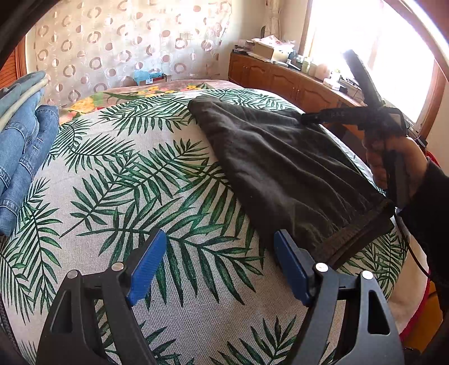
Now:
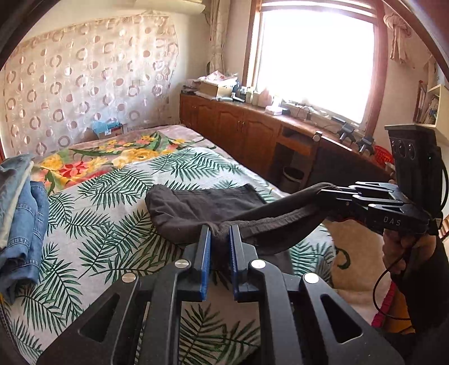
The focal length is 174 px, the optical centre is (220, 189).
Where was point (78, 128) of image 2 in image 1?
[117, 76]
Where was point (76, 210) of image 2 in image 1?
[89, 136]
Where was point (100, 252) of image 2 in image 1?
[104, 195]
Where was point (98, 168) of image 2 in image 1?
hidden
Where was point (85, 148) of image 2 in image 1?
[122, 92]
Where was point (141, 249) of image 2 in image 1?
[180, 199]
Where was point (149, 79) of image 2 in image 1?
[199, 34]
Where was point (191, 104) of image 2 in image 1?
[242, 64]
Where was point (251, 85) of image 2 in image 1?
[308, 55]
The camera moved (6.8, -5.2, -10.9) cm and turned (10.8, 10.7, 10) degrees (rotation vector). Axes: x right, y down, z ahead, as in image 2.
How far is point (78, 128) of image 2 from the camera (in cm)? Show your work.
In image 1: (117, 76)
Lens distortion: too large to triangulate
Depth by eye ≈ 136.2 cm
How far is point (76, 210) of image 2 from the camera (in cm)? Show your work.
In image 1: (89, 136)
Lens distortion: too large to triangulate
Depth by eye ≈ 27.5 cm
